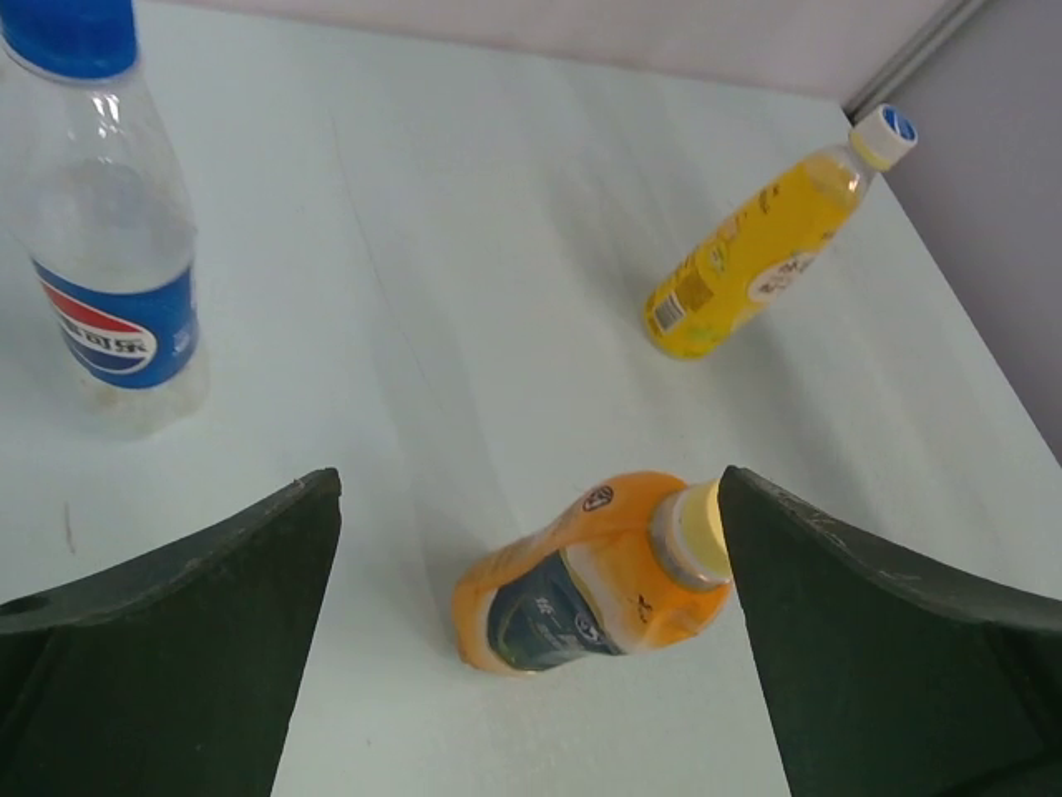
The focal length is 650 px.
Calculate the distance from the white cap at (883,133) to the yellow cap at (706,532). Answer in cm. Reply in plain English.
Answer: They're about 28.7 centimeters apart.
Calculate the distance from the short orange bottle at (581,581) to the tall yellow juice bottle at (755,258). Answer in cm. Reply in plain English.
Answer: They're about 29.0 centimeters apart.
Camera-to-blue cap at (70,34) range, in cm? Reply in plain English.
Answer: 17.1 centimeters.
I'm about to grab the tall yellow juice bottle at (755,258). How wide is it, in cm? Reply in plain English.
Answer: 5.8 centimeters, roughly.
